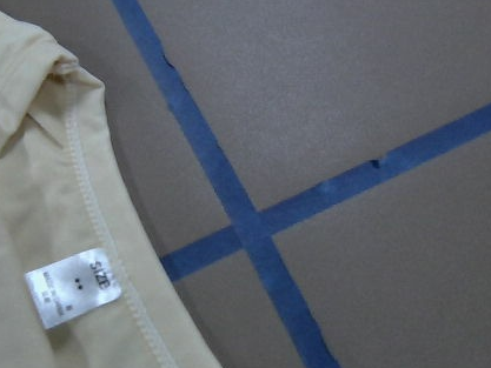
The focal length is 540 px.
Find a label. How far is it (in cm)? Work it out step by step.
Position in the image: (78, 283)
Edges: (35, 301), (111, 272)
Apparent size = √((111 - 35)² + (301 - 272)²) = 81 px
Real size ≈ 2.6 cm
Distance from the camera = focal length × real size / apparent size = 540 × 2.6 / 81 = 17.3 cm
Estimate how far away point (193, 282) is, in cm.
18.4
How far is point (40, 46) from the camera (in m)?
0.211
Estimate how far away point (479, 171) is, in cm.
19.6
